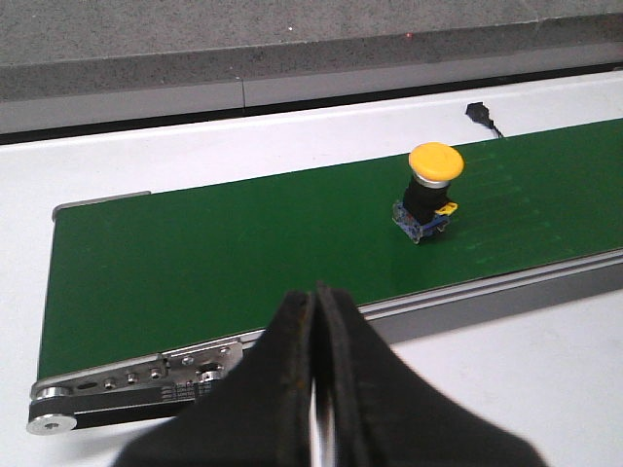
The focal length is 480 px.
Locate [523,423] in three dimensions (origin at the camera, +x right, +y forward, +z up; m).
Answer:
(0.156, 0.356, -0.157)

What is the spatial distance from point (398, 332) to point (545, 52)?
474 millimetres

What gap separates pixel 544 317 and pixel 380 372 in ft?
1.299

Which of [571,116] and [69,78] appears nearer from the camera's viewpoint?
[69,78]

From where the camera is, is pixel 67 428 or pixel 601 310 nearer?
pixel 67 428

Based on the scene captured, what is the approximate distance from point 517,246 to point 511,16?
0.347 meters

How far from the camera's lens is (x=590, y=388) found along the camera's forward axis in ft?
1.231

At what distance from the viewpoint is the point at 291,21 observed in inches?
21.93

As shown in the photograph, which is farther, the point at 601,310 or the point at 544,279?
the point at 601,310

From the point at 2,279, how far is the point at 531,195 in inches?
18.60

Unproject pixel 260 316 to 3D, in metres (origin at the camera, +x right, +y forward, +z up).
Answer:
(-0.036, 0.333, -0.073)

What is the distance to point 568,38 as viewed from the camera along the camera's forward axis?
62.6 cm

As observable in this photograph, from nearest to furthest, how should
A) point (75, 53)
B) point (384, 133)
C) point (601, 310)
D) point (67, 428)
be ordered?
1. point (67, 428)
2. point (601, 310)
3. point (75, 53)
4. point (384, 133)

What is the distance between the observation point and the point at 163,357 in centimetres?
31.1

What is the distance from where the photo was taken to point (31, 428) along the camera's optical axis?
0.937 feet

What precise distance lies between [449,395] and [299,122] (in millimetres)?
357

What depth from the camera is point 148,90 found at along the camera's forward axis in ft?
1.771

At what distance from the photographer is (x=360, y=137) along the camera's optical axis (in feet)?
1.882

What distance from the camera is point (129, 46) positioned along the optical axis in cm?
51.3

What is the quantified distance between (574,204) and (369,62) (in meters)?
0.285

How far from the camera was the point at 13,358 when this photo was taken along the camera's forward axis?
38.0cm

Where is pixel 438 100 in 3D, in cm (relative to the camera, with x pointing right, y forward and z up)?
(16.5, 62.8, 14.6)

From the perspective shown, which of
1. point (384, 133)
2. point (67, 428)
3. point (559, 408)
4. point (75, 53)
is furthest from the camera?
point (384, 133)
